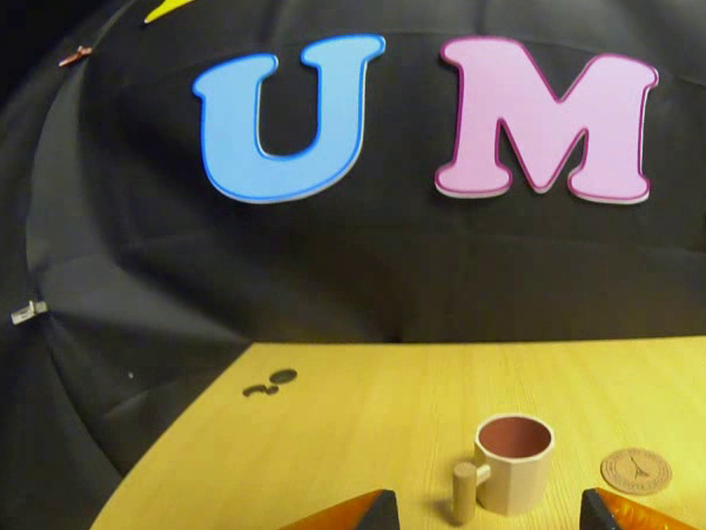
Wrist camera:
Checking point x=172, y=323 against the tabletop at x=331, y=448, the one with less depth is the tabletop at x=331, y=448.
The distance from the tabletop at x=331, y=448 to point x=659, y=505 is 16 inches.
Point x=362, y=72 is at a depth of 20 inches.
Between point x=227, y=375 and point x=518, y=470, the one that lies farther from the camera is point x=227, y=375.
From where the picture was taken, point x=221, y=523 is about 13 inches away.
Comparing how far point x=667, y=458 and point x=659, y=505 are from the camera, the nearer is point x=659, y=505.
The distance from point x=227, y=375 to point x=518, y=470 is 23 inches.
